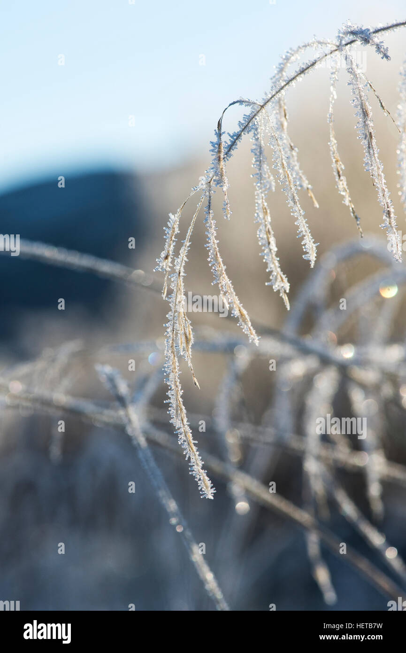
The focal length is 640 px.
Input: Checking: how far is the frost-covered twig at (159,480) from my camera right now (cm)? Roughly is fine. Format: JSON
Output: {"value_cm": 19}
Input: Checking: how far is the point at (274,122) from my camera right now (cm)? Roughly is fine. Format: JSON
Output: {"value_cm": 15}
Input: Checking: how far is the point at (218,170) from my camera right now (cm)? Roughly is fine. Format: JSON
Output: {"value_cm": 13}
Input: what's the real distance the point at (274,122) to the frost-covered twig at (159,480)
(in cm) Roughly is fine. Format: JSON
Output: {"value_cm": 10}
